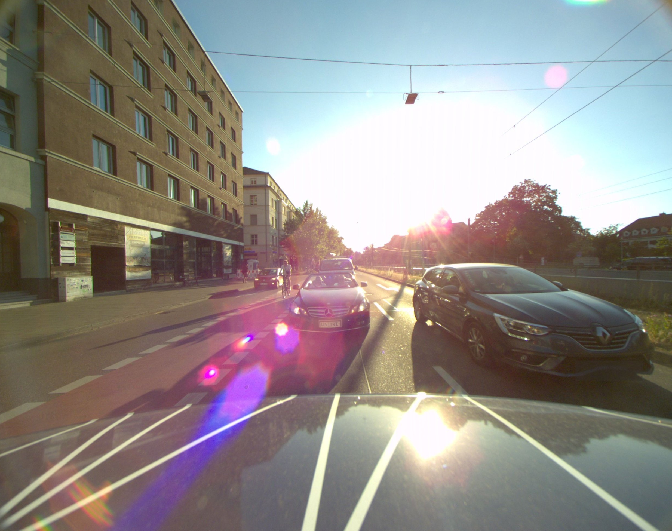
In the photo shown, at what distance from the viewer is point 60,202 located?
1084cm

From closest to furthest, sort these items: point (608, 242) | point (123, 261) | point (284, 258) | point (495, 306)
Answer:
point (495, 306)
point (123, 261)
point (284, 258)
point (608, 242)

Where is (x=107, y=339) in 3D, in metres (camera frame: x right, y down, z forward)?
(-5.71, 1.86, 6.19)

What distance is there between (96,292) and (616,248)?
87.1 metres

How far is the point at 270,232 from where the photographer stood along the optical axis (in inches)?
1691

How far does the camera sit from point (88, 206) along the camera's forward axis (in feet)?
39.5

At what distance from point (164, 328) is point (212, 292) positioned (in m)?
8.23

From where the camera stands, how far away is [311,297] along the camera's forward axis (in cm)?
598

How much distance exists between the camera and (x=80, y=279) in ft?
37.2

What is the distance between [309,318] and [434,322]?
2.53 metres

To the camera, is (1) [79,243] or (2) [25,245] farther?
(1) [79,243]

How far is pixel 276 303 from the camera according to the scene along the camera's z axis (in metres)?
11.1

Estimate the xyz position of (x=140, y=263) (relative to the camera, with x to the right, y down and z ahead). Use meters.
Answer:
(-11.71, -0.11, 14.96)

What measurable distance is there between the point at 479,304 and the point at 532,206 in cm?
6539

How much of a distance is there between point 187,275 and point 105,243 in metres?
6.91

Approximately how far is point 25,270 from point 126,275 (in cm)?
401

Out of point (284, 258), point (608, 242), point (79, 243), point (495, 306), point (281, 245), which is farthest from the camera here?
point (608, 242)

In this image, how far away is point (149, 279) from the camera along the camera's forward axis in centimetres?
1555

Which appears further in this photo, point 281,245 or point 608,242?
point 608,242

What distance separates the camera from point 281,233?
49.1 metres

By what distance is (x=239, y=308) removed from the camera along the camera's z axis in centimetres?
1015

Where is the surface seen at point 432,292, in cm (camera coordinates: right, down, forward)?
(208, 58, 530)

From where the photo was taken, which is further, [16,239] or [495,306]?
[16,239]
